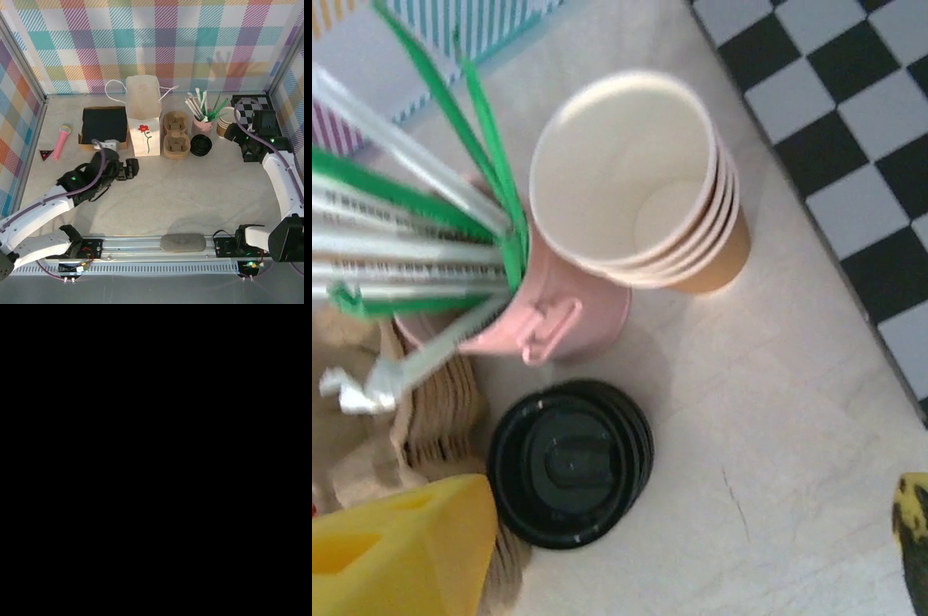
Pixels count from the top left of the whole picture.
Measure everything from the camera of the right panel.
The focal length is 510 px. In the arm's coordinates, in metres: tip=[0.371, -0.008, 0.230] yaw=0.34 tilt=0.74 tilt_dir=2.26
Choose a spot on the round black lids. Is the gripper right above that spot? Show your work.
Round black lids: pixel (571, 463)
Spot straight below the gripper: (805, 446)
Error right in the image: about -0.138 m
Error up in the image: about -0.009 m
Image right, in the arm's axes = (cos(yaw), sin(yaw)) = (cos(0.34), sin(0.34)) = (0.943, 0.333)
Image up, in the arm's axes = (-sin(yaw), cos(yaw)) = (-0.333, 0.943)
Move = error right * image right + error up * image up = -0.138 * (0.943, 0.333) + (-0.009) * (-0.333, 0.943) = (-0.127, -0.054) m
Goal = tip + move = (0.371, -0.008) + (-0.127, -0.054) = (0.244, -0.062) m
Length of the move = sqrt((-0.127)^2 + (-0.054)^2) = 0.138 m
Lined up (within 0.02 m)? 0.138 >= 0.02, so no
